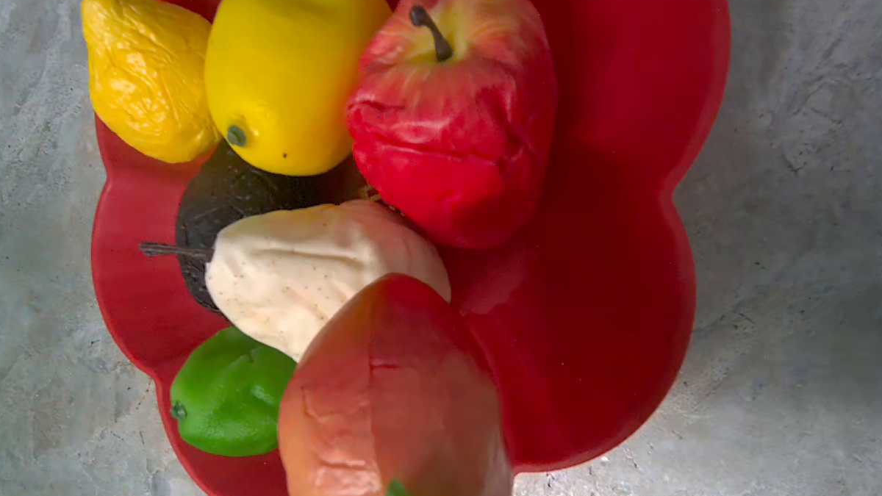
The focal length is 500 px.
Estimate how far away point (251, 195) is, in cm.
19.3
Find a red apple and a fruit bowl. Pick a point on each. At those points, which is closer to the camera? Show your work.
Red apple: at (451, 106), depth ≈ 13.3 cm
Fruit bowl: at (574, 301), depth ≈ 17.3 cm
Depths: 13.3 < 17.3
Closer to the camera: red apple
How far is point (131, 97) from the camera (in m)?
0.18
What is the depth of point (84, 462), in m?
0.32
